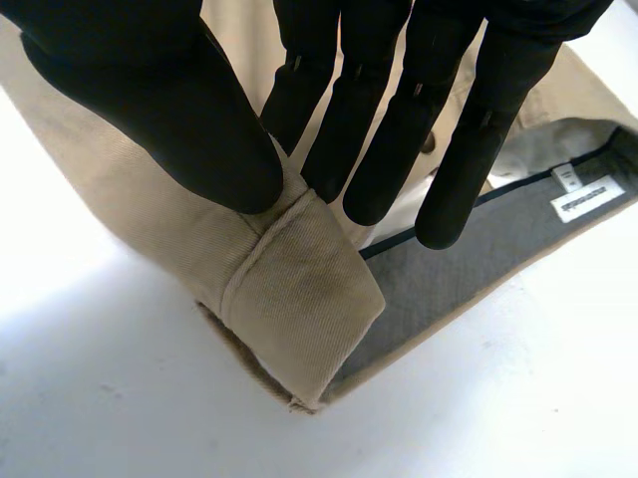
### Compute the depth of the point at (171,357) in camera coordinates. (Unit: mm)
139 mm

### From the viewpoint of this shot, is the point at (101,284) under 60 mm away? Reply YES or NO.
NO

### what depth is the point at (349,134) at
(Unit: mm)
134 mm

